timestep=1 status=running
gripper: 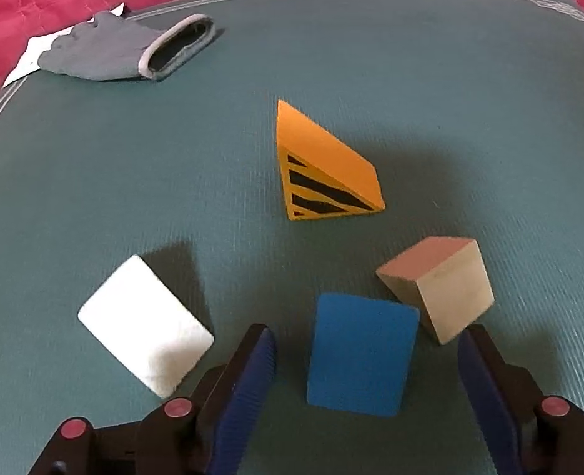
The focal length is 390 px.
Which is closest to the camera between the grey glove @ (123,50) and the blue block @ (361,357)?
the blue block
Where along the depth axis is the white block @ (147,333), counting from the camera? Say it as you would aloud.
five inches
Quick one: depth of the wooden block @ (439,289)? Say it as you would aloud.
five inches
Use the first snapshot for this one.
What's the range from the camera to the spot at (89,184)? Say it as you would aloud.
eight inches
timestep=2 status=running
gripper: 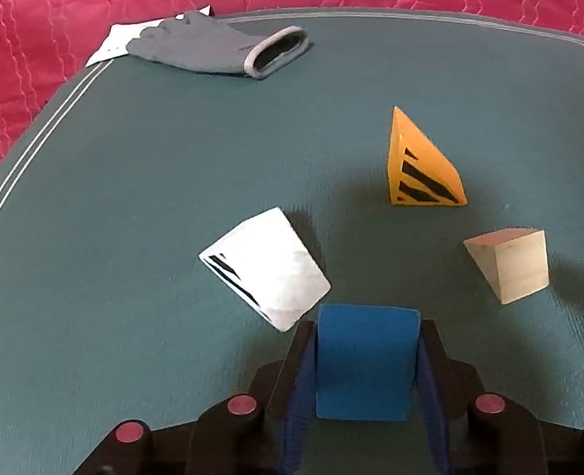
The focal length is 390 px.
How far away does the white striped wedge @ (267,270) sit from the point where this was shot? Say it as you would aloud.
six inches
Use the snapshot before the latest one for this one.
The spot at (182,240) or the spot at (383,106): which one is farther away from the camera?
the spot at (383,106)
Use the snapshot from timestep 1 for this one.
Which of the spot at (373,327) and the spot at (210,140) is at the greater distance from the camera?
the spot at (210,140)
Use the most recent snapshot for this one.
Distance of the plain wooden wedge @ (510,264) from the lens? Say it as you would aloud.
six inches
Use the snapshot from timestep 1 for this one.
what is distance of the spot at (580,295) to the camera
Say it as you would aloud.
five inches
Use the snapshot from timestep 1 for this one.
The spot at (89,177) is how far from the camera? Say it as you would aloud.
eight inches
